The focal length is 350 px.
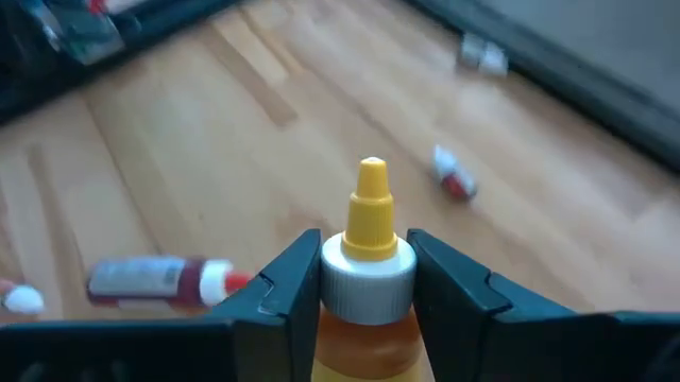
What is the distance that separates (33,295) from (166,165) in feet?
0.459

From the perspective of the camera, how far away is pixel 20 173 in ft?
1.087

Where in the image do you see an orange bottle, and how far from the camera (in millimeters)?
(370,270), 88 millimeters

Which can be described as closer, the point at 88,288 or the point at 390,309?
the point at 390,309

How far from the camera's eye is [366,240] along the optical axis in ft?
0.298

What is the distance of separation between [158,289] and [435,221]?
8.00 inches

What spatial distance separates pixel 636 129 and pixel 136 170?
433 millimetres

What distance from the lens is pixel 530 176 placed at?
278 millimetres

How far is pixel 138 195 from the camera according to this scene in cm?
30.7

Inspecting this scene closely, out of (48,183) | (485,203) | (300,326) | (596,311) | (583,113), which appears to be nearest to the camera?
(300,326)

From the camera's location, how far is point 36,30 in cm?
33.8

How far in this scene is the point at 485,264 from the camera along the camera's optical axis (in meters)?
0.248

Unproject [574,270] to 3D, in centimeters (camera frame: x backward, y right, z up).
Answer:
(-24.0, 16.5, -5.6)

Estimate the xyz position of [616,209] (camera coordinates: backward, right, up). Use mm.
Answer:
(-258, 210, -15)

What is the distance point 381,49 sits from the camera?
0.366 metres

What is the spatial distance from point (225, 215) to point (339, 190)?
9.7 cm

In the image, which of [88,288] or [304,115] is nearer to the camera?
[88,288]

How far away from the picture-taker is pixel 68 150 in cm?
34.0
